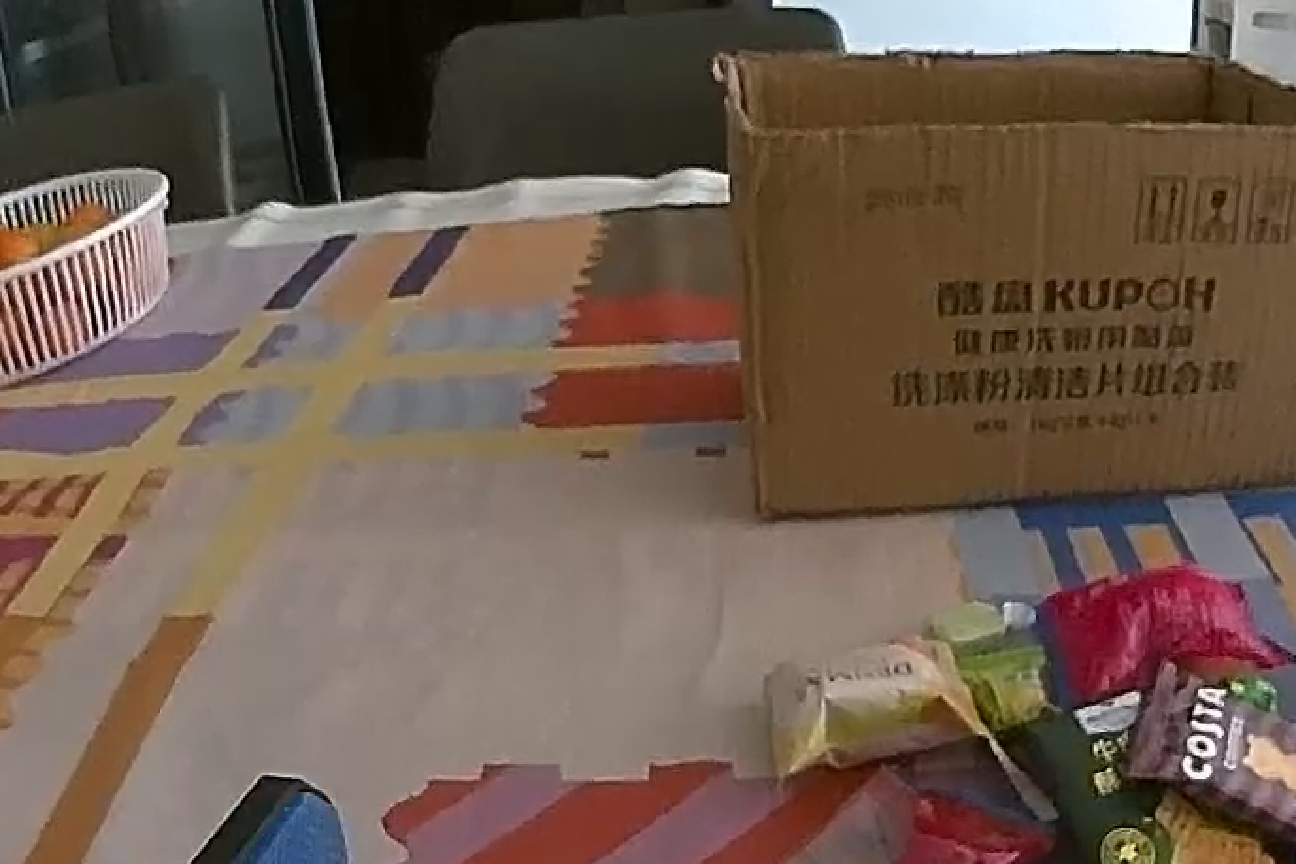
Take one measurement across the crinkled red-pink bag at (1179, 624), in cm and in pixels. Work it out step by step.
True span ~ 6.6 cm
Edges: (1048, 650), (1251, 611)
Apparent span = sqrt((1251 - 1048)**2 + (650 - 611)**2) = 207 px
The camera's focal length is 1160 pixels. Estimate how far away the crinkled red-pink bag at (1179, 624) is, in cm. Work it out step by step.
Distance = focal length * true span / apparent span = 1160 * 6.6 / 207 = 37.0 cm
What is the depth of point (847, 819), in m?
0.290
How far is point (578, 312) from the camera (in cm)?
63.2
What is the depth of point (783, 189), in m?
0.373
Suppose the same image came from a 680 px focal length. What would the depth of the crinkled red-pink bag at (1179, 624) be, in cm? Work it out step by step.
Distance = focal length * true span / apparent span = 680 * 6.6 / 207 = 21.7 cm
